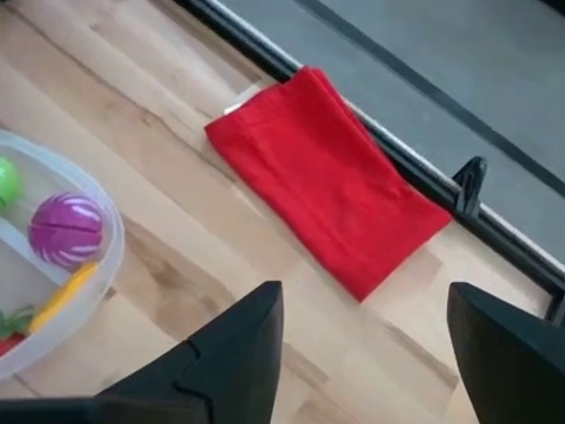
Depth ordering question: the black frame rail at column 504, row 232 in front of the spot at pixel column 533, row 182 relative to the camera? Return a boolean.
true
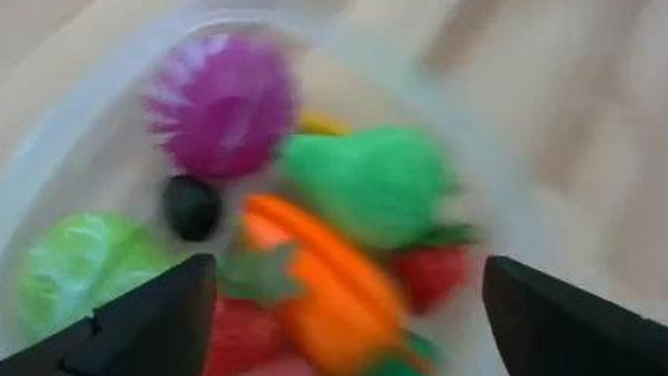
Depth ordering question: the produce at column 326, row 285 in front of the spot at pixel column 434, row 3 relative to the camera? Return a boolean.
true
